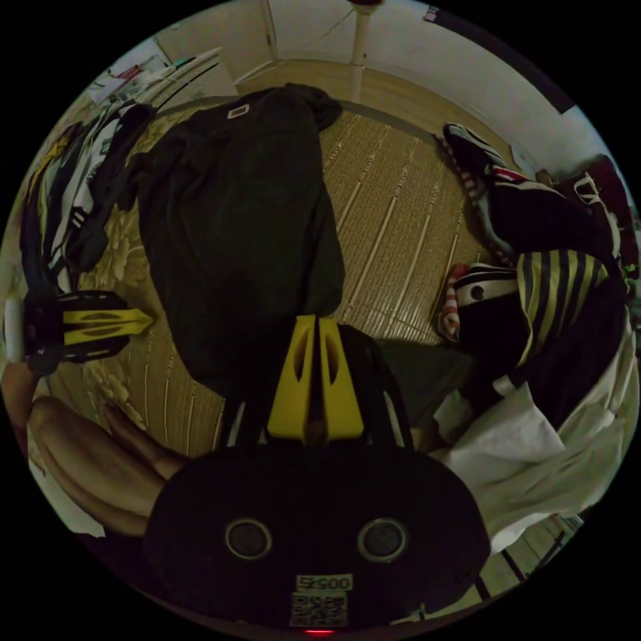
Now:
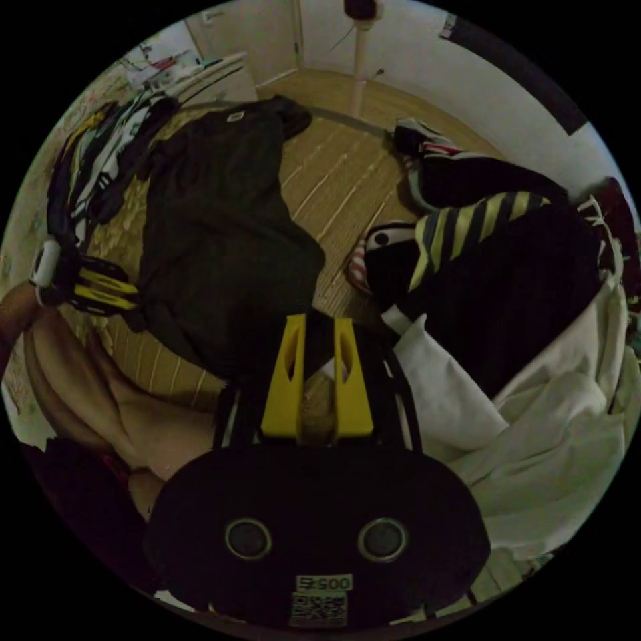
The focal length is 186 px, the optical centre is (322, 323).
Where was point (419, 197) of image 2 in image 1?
[491, 230]
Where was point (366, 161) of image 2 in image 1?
[427, 178]
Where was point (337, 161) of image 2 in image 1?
[398, 177]
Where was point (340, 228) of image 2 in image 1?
[423, 270]
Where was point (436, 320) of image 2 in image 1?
[535, 387]
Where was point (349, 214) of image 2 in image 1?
[428, 251]
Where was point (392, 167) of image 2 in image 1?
[452, 186]
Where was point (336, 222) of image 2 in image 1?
[418, 262]
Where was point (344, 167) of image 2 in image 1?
[409, 186]
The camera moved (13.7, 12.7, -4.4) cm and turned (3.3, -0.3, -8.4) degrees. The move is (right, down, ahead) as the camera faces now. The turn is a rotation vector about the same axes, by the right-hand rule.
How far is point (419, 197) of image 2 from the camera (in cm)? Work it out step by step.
Same point in image 1: (491, 230)
Lens distortion: too large to triangulate
Estimated depth ≈ 27.5 cm
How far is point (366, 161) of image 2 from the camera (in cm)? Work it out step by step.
Same point in image 1: (427, 178)
Lens distortion: too large to triangulate
Estimated depth ≈ 30.8 cm
